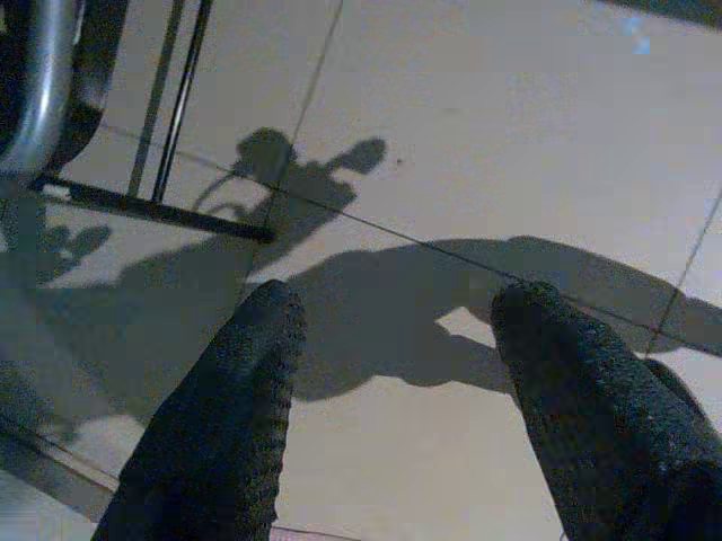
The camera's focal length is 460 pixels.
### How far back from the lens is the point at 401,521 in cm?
68.8cm

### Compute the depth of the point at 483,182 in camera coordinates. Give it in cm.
63.3cm

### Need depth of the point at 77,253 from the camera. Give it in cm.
81.9cm

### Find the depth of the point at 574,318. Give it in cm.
7.8cm

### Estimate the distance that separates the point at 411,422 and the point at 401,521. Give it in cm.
15.8cm

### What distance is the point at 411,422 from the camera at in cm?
67.2cm

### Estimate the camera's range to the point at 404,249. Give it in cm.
66.3cm

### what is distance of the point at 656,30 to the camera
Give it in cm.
57.6cm

